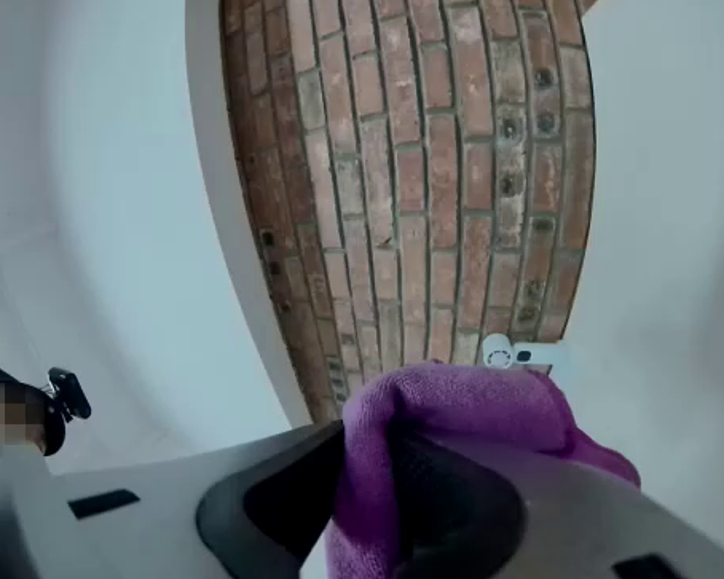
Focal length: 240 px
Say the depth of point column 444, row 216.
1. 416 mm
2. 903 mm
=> 1. 416 mm
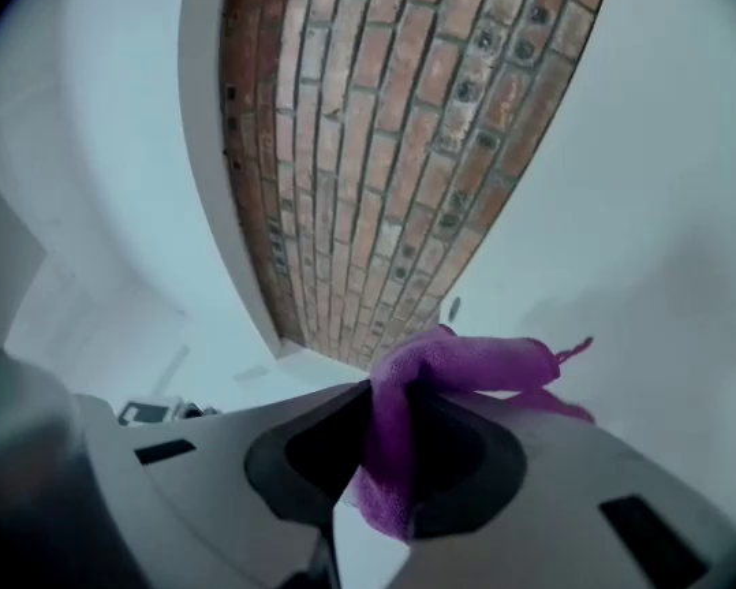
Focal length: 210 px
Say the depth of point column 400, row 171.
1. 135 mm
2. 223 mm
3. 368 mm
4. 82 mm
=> 3. 368 mm
